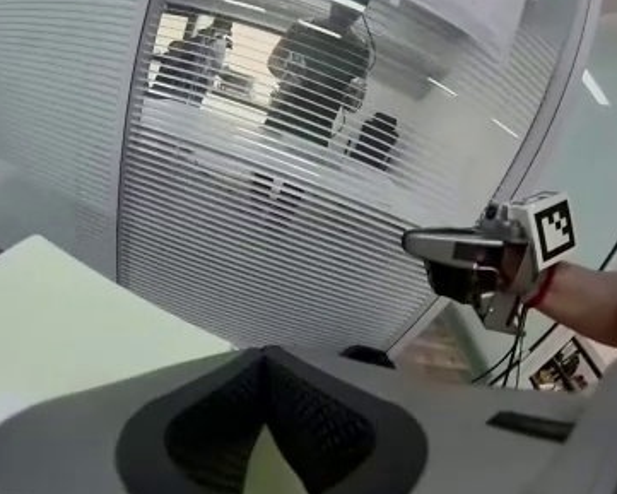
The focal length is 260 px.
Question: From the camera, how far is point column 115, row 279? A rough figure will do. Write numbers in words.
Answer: Seven hundred seventy-two millimetres

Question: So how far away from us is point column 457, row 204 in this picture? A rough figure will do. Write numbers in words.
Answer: Seven hundred five millimetres

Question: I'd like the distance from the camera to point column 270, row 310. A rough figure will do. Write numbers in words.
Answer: Eight hundred sixty-four millimetres

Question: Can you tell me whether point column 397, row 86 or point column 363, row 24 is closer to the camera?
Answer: Point column 363, row 24

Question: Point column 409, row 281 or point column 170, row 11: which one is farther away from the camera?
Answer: Point column 409, row 281

